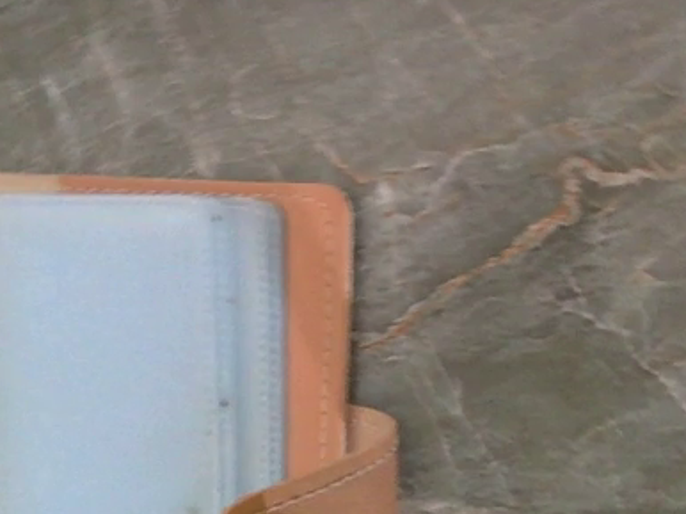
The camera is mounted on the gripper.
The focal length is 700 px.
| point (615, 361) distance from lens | 12 centimetres |
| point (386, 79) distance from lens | 13 centimetres |
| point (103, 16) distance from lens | 14 centimetres |
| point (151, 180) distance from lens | 14 centimetres |
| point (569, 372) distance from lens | 12 centimetres |
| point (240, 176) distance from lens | 14 centimetres |
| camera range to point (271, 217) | 12 centimetres |
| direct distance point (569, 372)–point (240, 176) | 7 centimetres |
